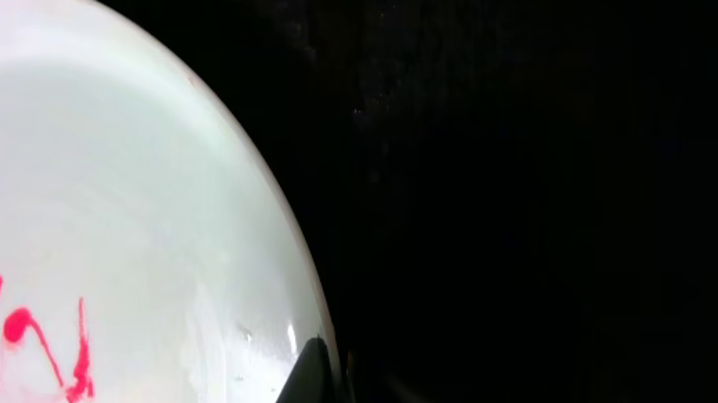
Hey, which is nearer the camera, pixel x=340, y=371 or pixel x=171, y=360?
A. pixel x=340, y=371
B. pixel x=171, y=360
A
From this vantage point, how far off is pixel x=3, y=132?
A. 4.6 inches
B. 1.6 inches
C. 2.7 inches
A
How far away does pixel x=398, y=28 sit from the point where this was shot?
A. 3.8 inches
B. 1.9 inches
A
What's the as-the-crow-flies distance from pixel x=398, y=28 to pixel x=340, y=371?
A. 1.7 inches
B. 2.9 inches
B
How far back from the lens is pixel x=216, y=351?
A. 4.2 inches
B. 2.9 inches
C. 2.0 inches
A
